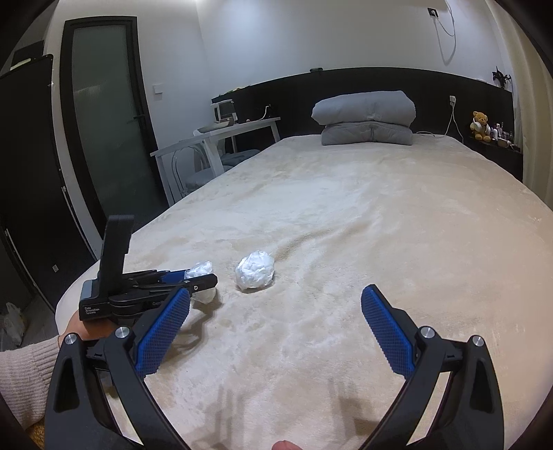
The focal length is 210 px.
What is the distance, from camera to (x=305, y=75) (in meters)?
1.46

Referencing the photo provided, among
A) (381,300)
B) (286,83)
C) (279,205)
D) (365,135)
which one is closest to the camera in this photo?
(381,300)

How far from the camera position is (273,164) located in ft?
3.19

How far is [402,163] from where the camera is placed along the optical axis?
27.46 inches

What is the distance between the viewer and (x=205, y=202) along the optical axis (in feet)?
2.22

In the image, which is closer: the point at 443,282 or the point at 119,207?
the point at 443,282

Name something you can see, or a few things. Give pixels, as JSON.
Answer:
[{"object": "white bag", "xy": [12, 325]}]

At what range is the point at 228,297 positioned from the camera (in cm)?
29.7

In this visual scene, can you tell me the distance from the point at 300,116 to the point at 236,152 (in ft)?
2.51

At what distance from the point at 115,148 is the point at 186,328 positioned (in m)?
1.46

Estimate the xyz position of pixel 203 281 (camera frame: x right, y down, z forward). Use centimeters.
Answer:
(-8.9, 6.6, 25.2)

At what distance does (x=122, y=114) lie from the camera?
1061mm

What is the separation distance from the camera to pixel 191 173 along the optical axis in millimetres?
1586

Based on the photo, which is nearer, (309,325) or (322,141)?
(309,325)

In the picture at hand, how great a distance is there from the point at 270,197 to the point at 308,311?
41.0cm

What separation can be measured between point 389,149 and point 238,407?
1.19 meters

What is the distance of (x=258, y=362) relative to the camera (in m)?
0.20

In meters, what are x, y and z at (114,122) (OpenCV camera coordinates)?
(-1.115, -0.744, 1.025)
